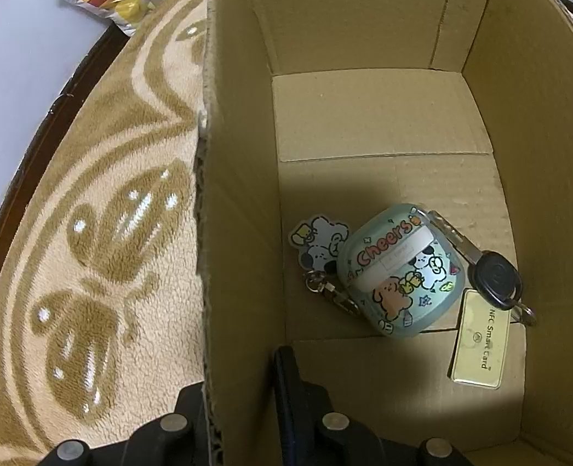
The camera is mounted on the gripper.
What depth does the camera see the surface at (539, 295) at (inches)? about 5.3 in
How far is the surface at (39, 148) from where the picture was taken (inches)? about 32.2 in
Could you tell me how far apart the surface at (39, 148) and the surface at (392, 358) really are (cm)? about 109.6 cm
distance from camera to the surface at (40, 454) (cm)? about 16.8 cm
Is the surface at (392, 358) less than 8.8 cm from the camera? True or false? false
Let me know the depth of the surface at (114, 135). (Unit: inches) about 10.0 in
